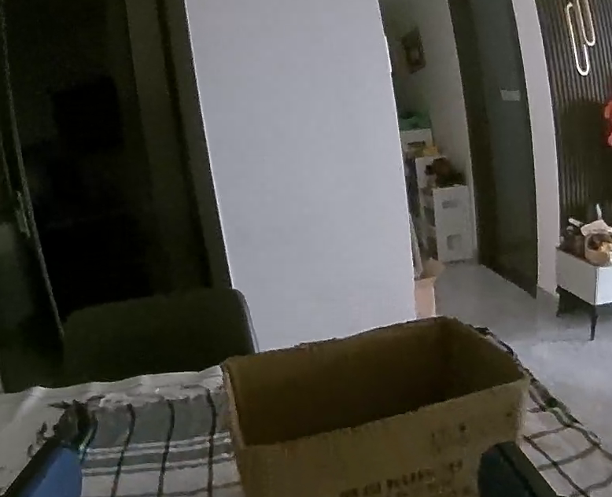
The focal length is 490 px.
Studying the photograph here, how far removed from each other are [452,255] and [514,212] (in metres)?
0.713

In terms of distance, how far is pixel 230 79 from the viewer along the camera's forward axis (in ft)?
4.597

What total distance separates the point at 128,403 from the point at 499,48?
303.9 cm

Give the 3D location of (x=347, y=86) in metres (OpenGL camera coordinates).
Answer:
(0.130, 0.502, -1.441)

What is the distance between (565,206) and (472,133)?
118.9cm

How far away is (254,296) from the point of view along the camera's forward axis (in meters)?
1.544

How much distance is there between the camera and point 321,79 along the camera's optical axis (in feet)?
4.689

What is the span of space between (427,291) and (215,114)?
3.822 feet

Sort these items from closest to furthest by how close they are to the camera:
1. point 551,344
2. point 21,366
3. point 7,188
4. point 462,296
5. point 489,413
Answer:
point 489,413, point 7,188, point 21,366, point 551,344, point 462,296

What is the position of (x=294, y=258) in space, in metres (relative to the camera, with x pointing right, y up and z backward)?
(-0.036, -0.031, -1.532)

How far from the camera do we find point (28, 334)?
162.8 centimetres

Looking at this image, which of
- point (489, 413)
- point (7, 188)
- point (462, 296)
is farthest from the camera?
point (462, 296)

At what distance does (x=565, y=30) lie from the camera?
2149 millimetres

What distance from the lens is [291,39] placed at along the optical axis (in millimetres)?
1394

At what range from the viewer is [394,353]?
465 millimetres

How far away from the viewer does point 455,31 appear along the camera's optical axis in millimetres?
3180

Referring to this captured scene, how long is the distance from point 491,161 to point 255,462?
341.9 centimetres

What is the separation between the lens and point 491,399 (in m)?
0.329

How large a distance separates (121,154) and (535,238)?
7.839ft

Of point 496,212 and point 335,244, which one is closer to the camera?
point 335,244

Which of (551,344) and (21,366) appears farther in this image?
(551,344)

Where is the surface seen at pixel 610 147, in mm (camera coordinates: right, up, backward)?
(1700, 615, -2298)

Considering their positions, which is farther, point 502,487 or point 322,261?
point 322,261
